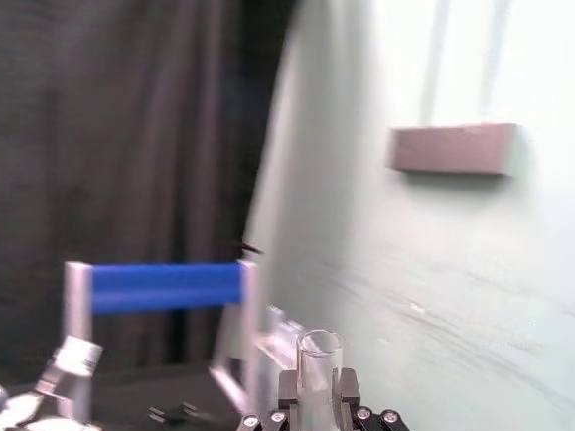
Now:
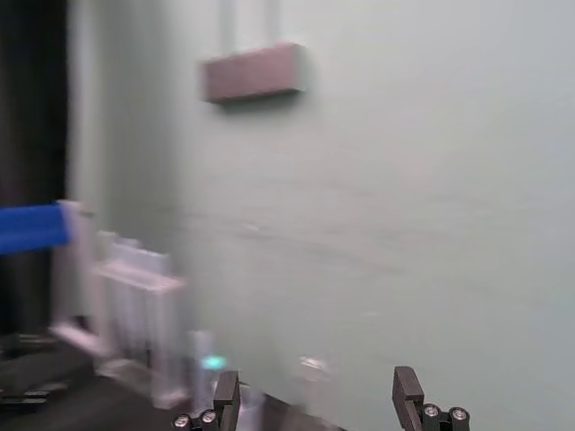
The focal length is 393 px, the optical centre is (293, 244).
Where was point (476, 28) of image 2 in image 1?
out of view
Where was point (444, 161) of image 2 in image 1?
out of view
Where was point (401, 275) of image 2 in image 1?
out of view
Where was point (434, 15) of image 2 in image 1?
out of view
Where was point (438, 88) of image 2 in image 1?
out of view
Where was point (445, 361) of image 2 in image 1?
out of view
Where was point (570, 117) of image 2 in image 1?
out of view
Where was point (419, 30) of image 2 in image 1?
out of view
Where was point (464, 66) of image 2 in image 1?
out of view
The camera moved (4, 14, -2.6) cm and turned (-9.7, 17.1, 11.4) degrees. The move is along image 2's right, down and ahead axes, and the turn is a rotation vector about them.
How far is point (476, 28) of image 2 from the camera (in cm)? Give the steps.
Same point in image 1: out of view, so can't triangulate
Depth ≈ 47.3 cm
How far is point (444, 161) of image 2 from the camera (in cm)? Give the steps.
Same point in image 1: out of view, so can't triangulate
Depth ≈ 51.4 cm
